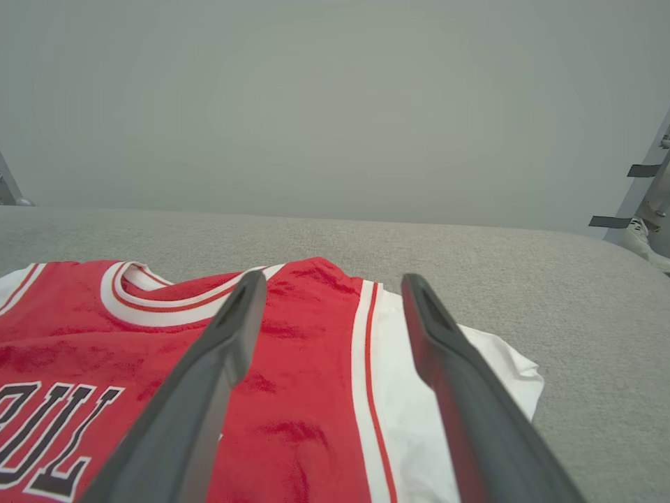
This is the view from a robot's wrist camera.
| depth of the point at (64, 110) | 58.5 centimetres. |
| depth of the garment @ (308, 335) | 23.4 centimetres. |
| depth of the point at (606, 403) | 21.4 centimetres. |
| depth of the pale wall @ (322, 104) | 53.5 centimetres. |
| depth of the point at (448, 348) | 7.8 centimetres. |
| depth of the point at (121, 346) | 21.1 centimetres. |
